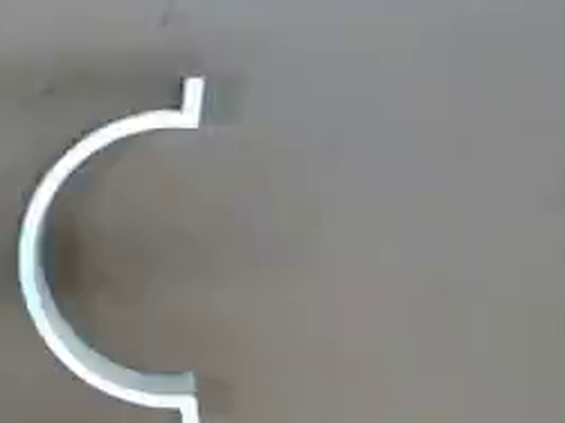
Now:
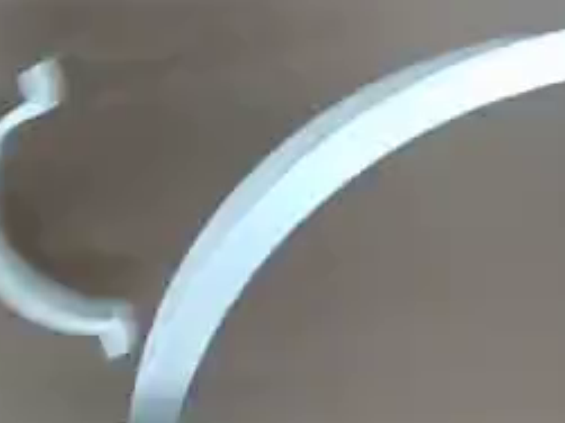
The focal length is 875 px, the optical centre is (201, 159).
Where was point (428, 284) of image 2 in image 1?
out of view
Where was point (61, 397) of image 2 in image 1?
out of view
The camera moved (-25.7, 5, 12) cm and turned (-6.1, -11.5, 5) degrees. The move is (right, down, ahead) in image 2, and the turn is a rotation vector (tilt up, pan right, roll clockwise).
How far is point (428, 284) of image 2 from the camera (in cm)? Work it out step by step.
In image 1: out of view, so can't triangulate
Depth ≈ 42.1 cm
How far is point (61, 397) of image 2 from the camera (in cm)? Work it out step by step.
In image 1: out of view, so can't triangulate
Depth ≈ 47.7 cm
